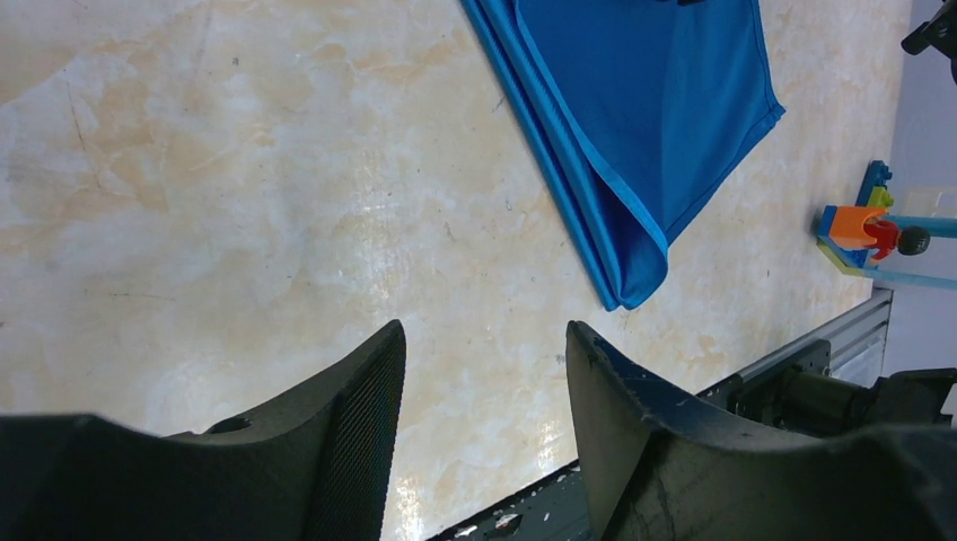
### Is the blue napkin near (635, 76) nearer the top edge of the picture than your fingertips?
Yes.

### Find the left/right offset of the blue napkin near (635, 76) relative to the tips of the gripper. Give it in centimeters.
The left/right displacement of the blue napkin near (635, 76) relative to the tool tip is 9.1 cm right.

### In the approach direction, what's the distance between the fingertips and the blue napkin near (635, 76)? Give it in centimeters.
In the pointing direction, the distance still to close between the jaws and the blue napkin near (635, 76) is 20.2 cm.

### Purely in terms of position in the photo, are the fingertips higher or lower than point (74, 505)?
In the photo, the fingertips appear higher than point (74, 505).

